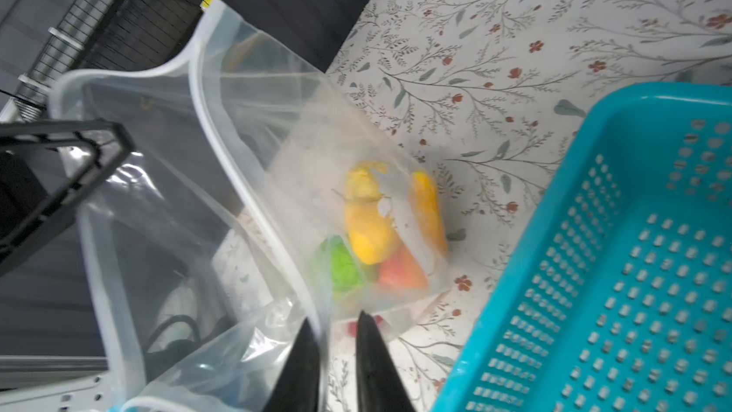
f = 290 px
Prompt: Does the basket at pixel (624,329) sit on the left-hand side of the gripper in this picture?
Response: No.

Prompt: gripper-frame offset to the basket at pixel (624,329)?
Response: 22.6 centimeters right / 12.7 centimeters down / 8.8 centimeters forward.

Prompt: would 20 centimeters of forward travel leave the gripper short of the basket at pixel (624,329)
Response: No.

